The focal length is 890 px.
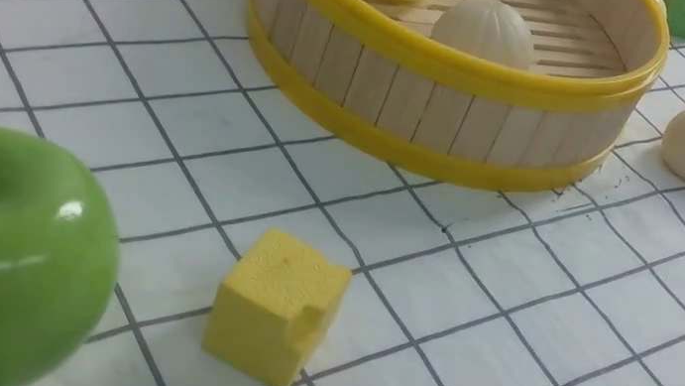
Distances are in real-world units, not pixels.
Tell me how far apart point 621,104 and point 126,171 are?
0.23m

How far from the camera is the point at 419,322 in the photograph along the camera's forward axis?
0.35 metres

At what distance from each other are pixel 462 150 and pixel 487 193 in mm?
29

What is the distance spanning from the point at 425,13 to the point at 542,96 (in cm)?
10.3

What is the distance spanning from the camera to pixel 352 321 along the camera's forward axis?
1.135ft

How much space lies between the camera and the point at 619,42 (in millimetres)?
502

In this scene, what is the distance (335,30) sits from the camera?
401 millimetres

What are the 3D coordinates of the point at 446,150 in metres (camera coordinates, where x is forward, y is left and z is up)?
(0.413, -0.048, 0.020)

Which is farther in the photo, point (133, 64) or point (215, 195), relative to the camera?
point (133, 64)

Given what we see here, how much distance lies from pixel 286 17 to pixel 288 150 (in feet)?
0.21

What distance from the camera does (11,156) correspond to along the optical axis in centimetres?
26.6

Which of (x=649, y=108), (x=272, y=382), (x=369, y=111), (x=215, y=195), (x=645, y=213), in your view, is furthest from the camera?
(x=649, y=108)

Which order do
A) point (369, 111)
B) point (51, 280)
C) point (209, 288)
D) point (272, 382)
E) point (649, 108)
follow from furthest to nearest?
point (649, 108) > point (369, 111) > point (209, 288) > point (272, 382) > point (51, 280)

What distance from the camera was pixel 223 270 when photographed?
0.35 meters

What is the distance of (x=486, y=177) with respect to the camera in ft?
1.39

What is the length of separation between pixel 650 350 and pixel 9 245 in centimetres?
26.2

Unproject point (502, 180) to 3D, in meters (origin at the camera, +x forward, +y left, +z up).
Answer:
(0.426, -0.077, 0.006)

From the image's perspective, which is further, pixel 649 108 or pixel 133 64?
pixel 649 108

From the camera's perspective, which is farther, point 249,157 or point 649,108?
point 649,108

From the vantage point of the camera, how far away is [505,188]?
1.410 feet

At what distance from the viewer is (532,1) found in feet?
1.72

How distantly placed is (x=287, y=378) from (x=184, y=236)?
7.8cm

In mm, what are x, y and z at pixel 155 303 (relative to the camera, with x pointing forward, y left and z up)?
(328, 66, -39)
